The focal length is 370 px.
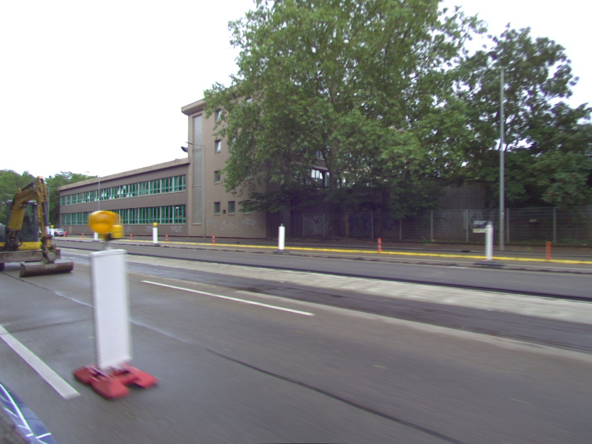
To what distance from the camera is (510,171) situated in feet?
75.5

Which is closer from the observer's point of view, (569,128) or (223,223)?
(569,128)

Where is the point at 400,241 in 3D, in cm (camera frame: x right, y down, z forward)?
(826, 149, 2912)

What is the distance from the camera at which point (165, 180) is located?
53.4m

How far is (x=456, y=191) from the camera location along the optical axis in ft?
98.8

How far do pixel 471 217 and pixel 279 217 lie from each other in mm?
20344

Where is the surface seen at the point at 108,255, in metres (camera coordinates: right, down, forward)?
(-10.10, 1.78, 20.17)

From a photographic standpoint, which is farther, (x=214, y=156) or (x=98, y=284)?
(x=214, y=156)

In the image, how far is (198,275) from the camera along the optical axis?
11.4m

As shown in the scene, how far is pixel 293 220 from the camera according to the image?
36866 mm

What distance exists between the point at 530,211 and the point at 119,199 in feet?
199

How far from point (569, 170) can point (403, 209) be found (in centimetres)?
1041

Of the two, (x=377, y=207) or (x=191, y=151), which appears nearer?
(x=377, y=207)

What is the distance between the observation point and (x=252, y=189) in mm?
34848

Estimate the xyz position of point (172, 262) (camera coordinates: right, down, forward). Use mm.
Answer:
(-5206, 1672, 15686)

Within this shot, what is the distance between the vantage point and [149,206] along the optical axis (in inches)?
2213

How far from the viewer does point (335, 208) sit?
3358cm

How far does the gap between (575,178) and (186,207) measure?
41776 millimetres

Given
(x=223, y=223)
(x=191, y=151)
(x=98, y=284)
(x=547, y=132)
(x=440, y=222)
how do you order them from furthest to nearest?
(x=191, y=151)
(x=223, y=223)
(x=440, y=222)
(x=547, y=132)
(x=98, y=284)

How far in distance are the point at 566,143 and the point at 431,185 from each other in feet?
27.4

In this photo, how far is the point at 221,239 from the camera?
43793mm

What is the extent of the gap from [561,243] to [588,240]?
1.92 m

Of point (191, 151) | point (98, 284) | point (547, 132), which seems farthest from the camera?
point (191, 151)
